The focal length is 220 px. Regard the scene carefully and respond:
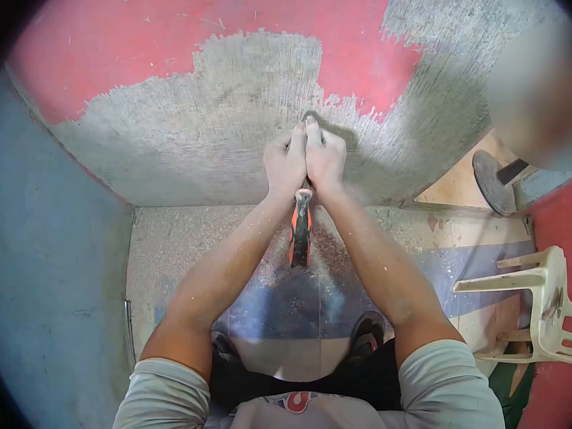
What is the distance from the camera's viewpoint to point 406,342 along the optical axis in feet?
0.702

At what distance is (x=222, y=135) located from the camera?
1.380ft

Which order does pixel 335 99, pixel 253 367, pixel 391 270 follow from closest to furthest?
1. pixel 391 270
2. pixel 335 99
3. pixel 253 367

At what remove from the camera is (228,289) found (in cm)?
29.9

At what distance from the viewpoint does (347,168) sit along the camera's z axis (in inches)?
21.51

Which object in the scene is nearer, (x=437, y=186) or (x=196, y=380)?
(x=196, y=380)

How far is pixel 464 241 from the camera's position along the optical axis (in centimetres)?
72.4

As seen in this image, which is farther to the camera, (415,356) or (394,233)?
(394,233)

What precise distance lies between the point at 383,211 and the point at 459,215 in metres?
0.400

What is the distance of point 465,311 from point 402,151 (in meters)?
0.747

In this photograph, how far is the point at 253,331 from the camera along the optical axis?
2.089 feet

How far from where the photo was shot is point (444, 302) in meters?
0.646

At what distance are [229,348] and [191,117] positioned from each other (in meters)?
0.656

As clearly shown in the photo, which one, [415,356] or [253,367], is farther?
[253,367]

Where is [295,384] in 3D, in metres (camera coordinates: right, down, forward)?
(0.019, 0.574, 0.579)

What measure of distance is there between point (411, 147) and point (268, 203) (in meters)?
0.357

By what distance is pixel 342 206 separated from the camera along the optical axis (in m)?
0.328

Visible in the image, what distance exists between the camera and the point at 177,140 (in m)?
0.416

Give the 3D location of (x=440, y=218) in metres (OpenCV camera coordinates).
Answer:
(0.651, 0.011, 0.763)

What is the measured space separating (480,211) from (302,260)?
97.9 centimetres

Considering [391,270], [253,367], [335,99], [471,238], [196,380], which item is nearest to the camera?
[196,380]

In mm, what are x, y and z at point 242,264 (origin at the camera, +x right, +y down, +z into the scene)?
(-65, 72, 311)

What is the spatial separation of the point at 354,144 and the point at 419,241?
535 mm
